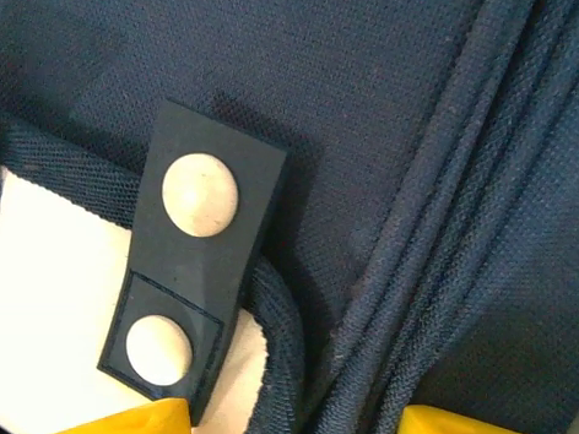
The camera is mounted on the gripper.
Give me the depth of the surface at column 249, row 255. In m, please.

0.084 metres

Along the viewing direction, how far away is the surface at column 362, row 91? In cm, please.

8.4 centimetres

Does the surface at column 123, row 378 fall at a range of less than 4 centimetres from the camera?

nope

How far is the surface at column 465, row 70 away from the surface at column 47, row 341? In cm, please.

9.9 centimetres

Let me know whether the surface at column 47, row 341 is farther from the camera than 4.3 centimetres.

yep

